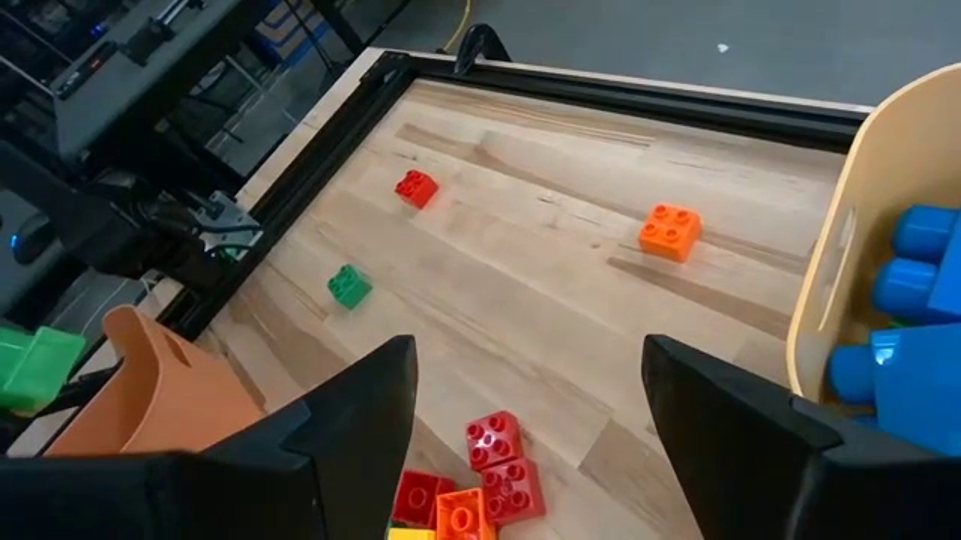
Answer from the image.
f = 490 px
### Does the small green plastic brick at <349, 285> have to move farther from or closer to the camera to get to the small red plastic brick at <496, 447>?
Closer

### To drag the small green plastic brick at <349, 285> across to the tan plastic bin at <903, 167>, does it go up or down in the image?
Up

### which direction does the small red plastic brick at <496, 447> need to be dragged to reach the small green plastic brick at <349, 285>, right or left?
Left

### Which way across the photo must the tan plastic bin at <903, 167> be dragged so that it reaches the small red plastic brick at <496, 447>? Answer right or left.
Left

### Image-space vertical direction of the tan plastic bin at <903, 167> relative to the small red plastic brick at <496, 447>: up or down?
Up

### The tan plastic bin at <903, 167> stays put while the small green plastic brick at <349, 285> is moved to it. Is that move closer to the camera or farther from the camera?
Closer

